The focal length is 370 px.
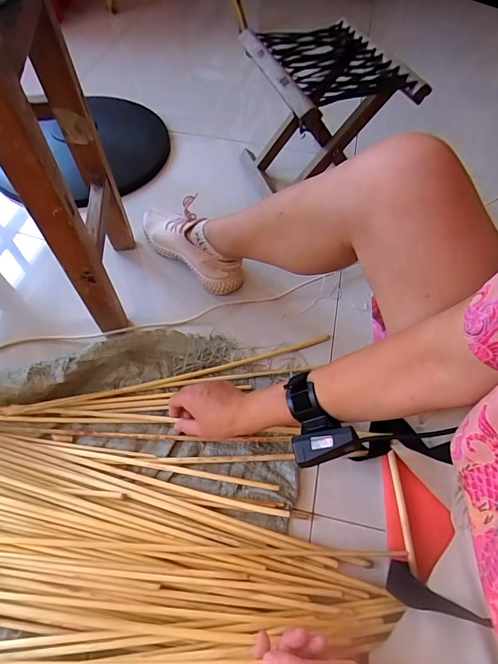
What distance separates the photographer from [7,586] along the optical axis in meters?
0.408

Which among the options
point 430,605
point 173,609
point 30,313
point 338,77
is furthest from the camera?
point 30,313

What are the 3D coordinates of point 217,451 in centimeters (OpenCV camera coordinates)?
(-4.5, 17.3, 54.3)

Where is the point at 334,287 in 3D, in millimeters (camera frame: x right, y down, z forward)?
(161, -84, 705)

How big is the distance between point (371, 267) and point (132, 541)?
1.372 ft

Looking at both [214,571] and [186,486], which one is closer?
[214,571]

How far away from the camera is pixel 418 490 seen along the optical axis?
0.507 metres

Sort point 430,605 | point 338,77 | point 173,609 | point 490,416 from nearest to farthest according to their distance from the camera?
point 490,416 → point 430,605 → point 173,609 → point 338,77

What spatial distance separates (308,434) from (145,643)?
0.906 ft

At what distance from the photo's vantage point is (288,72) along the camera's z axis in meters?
0.635

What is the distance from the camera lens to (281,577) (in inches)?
17.37

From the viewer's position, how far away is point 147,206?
90.2 cm

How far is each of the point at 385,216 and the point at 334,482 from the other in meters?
0.369

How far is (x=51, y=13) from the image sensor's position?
0.407 m

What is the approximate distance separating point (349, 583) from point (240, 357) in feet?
1.111

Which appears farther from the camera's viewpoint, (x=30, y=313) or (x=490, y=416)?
(x=30, y=313)

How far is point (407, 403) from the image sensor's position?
1.195 feet

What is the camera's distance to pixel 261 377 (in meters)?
0.602

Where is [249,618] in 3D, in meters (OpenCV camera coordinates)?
(0.000, 0.314, 0.410)

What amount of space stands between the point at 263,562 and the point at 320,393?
22.2cm

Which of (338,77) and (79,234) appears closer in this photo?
(79,234)

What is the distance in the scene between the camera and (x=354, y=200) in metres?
0.358

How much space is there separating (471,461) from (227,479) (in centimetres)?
30.1
